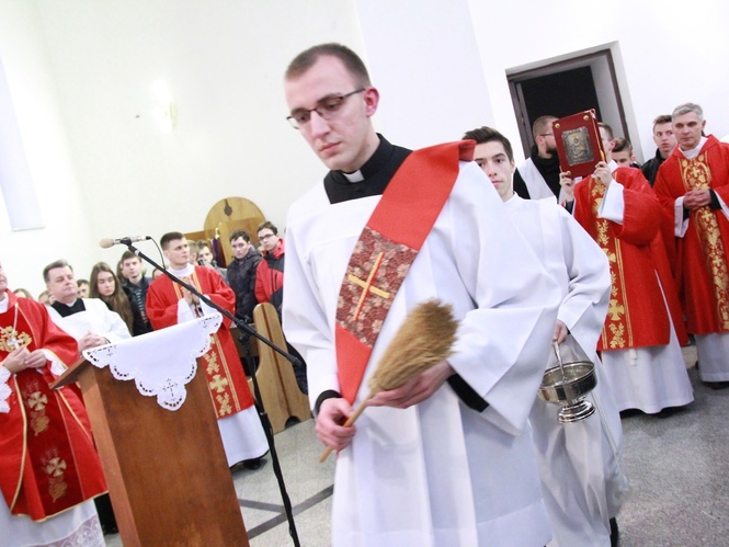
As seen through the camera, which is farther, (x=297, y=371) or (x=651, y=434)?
(x=297, y=371)

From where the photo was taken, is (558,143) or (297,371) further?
(297,371)

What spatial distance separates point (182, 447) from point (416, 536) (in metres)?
1.99

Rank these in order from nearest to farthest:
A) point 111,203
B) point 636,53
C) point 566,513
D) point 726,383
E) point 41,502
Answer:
point 566,513
point 41,502
point 726,383
point 636,53
point 111,203

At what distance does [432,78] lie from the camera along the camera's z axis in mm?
4246

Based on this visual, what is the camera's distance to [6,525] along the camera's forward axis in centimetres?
399

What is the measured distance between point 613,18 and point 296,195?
5088 mm

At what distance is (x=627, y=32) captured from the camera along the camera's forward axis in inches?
296

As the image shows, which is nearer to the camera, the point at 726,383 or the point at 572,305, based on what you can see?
the point at 572,305

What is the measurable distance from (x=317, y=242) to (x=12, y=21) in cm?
958

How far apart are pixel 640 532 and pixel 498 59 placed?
562 cm

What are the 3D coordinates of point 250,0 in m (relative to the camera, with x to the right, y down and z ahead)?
(-1.76, -4.22, 10.62)

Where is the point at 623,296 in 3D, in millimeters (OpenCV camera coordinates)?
(1675, 149, 4490)

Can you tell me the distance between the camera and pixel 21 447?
13.3ft

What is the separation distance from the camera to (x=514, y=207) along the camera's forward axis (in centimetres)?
278

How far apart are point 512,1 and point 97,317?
5.32 m

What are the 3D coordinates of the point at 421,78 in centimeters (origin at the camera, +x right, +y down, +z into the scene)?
(35, -120, 424)

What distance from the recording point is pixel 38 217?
847 centimetres

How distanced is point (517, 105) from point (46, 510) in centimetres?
621

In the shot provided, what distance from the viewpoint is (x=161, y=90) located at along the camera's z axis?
10675mm

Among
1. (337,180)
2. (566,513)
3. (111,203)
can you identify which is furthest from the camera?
(111,203)

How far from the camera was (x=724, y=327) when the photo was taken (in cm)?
475

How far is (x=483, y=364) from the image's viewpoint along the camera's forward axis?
137cm
